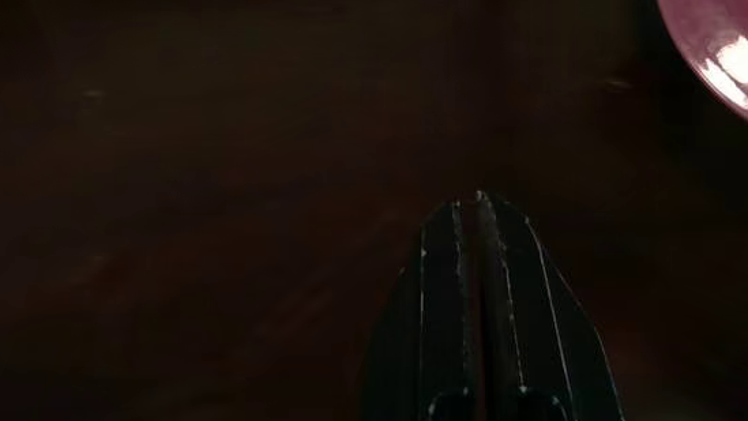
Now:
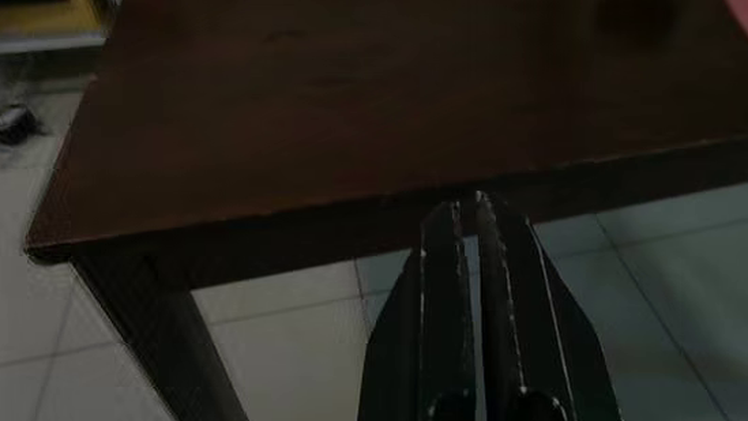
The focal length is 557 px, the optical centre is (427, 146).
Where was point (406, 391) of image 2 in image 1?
on the gripper
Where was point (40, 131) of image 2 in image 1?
out of view
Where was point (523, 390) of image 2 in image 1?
on the gripper
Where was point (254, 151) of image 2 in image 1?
out of view
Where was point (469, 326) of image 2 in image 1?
on the gripper
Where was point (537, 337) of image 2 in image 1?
on the gripper
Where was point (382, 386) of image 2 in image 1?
on the gripper
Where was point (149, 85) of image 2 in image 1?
out of view
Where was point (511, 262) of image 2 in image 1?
on the gripper
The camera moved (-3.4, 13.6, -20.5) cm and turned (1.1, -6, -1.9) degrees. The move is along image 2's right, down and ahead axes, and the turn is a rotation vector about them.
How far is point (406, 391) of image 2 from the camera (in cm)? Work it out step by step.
In image 1: it moves with the camera, so can't triangulate
Depth ~ 6.5 cm
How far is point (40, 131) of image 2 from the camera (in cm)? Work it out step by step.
In image 1: out of view, so can't triangulate
Depth ~ 127.3 cm
